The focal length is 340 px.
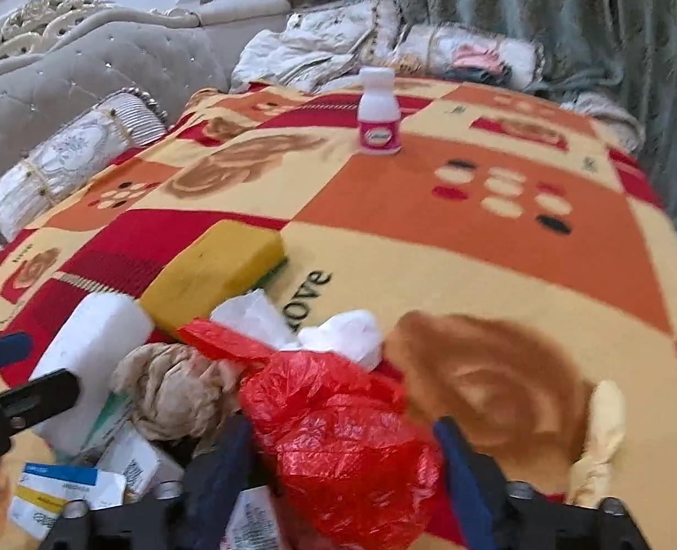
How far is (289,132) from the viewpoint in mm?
490

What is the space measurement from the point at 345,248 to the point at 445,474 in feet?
0.623

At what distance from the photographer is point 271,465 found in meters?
0.097

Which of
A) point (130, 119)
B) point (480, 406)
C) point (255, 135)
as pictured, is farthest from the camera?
point (130, 119)

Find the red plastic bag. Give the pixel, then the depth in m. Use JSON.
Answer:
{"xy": [334, 441], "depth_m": 0.084}

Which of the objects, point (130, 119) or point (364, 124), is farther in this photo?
point (130, 119)

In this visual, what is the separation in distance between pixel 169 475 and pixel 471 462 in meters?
0.118

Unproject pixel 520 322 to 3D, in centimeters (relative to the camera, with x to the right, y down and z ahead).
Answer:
(11.2, 2.6, 18.8)

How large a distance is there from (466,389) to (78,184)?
97.8 cm

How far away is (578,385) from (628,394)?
0.128 ft

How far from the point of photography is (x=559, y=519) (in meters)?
0.052

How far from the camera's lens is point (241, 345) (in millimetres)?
131

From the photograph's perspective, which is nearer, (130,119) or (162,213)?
(162,213)

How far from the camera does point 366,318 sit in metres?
0.159

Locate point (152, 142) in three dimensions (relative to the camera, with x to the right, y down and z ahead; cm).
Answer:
(-52.7, -40.9, 83.4)

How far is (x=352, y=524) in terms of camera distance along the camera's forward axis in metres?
0.076

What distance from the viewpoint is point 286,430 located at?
0.093m

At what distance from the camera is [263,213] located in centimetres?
30.8
